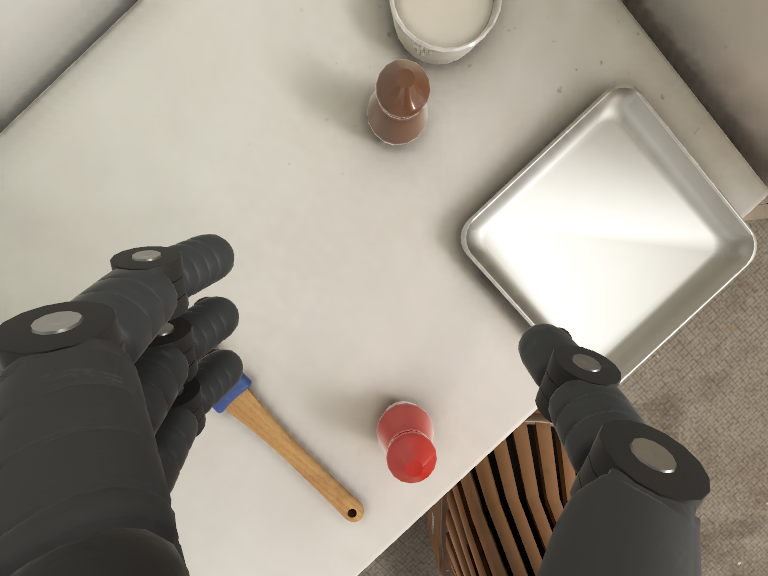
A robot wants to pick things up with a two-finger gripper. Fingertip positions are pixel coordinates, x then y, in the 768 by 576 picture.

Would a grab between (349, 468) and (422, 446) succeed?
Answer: No

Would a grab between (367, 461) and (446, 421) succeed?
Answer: Yes

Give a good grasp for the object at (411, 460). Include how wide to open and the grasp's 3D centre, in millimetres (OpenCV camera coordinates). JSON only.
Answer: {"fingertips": [[370, 449], [444, 430]], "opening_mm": 57, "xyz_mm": [18, 115, 278]}

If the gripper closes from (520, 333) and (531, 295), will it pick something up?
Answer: No

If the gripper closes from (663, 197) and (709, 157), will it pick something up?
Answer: Yes

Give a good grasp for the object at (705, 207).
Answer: [[511, 328], [540, 301]]

